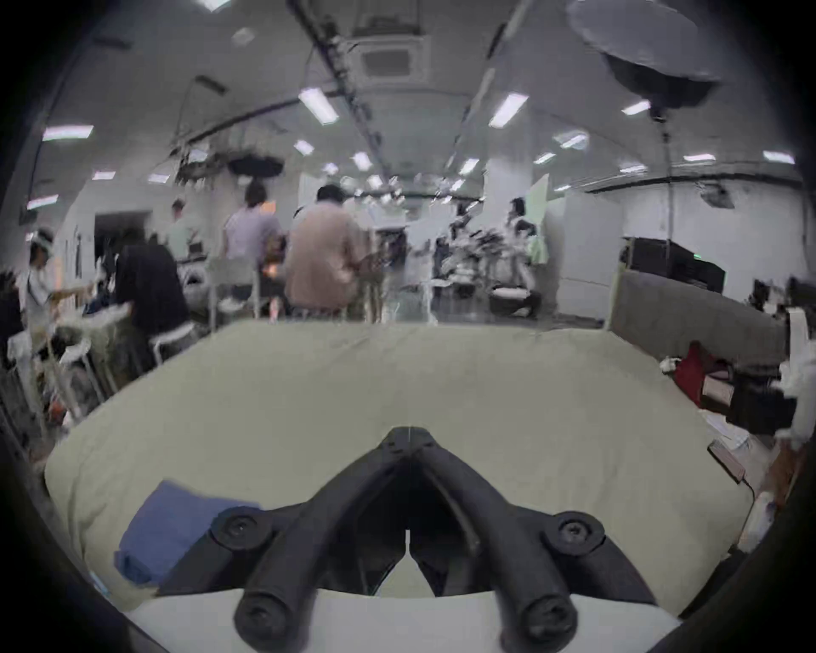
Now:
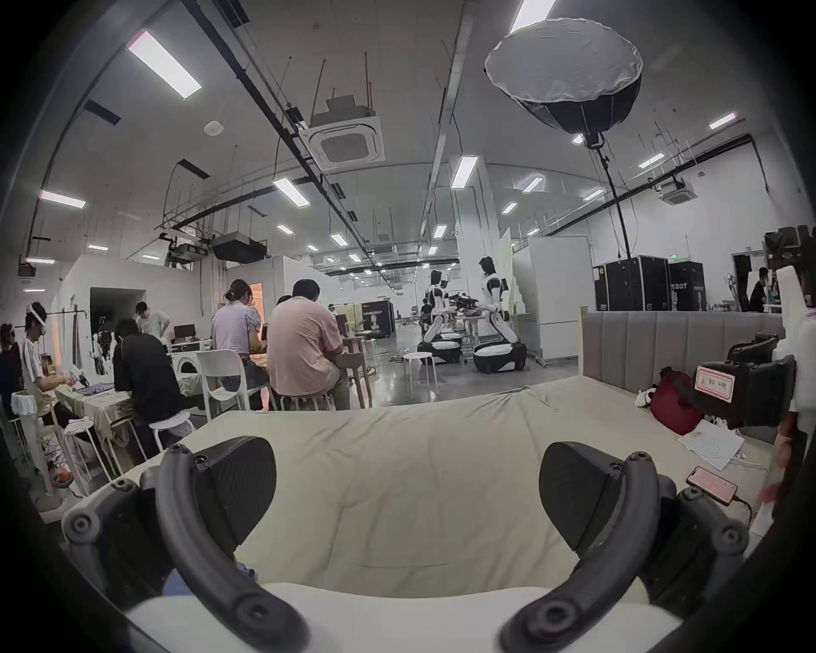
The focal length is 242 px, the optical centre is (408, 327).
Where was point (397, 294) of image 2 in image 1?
[413, 225]
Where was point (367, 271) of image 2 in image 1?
[385, 197]
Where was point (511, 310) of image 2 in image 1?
[533, 257]
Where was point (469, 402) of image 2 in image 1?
[501, 330]
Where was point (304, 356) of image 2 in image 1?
[327, 264]
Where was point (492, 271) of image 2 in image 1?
[523, 213]
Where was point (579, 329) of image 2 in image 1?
[612, 285]
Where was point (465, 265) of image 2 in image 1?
[488, 206]
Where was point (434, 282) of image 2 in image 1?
[458, 214]
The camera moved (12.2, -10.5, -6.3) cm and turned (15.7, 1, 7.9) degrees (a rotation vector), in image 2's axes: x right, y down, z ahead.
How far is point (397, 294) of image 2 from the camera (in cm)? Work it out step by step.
Same point in image 1: (413, 225)
Lens distortion: small
With the camera's turn undone = (413, 225) rotated by (-15.7, -1, -7.9) degrees = (400, 297)
Parallax in x = 400 - 397 = 3 px, too small to triangulate
Estimated depth ≈ 703.3 cm
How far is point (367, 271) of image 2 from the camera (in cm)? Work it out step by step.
Same point in image 1: (385, 197)
Lens distortion: too large to triangulate
Estimated depth ≈ 704.6 cm
